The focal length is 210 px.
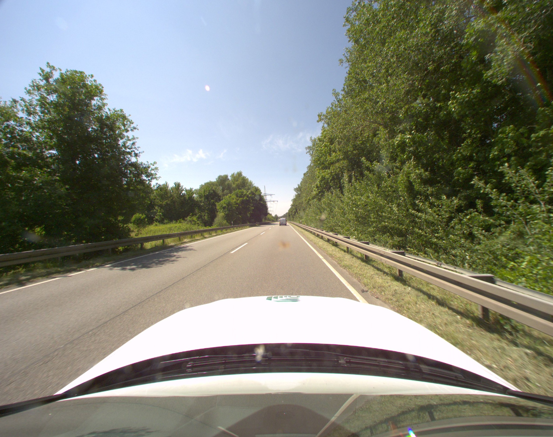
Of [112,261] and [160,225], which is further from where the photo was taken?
[160,225]

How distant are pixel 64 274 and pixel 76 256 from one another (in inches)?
93.9

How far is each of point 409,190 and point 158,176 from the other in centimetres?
1426

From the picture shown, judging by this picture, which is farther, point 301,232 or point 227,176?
point 227,176

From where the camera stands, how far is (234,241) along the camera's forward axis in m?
14.4

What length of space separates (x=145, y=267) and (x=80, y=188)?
7.24 metres

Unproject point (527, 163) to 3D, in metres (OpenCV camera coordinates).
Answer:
(7.39, -1.58, 6.19)

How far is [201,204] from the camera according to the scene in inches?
2233

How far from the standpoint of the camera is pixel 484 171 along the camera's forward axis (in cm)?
956

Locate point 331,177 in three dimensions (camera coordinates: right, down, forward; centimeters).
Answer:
(460, -350, 1850)

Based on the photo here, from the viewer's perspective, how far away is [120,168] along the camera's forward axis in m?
11.5

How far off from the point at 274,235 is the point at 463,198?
45.4 ft

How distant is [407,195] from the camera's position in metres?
9.55

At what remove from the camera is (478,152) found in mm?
7804

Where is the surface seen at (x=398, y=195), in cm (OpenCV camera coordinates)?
(540, -98, 944)

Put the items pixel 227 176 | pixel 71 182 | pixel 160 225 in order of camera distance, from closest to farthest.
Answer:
pixel 71 182, pixel 160 225, pixel 227 176

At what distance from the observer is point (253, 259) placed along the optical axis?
7.89 metres

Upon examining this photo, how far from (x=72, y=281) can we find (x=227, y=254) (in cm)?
494

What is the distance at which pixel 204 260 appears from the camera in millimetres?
7844

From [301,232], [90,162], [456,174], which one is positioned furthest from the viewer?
[301,232]

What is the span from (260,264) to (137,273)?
3646 millimetres

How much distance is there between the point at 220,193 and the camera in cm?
5959

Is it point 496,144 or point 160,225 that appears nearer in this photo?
point 496,144
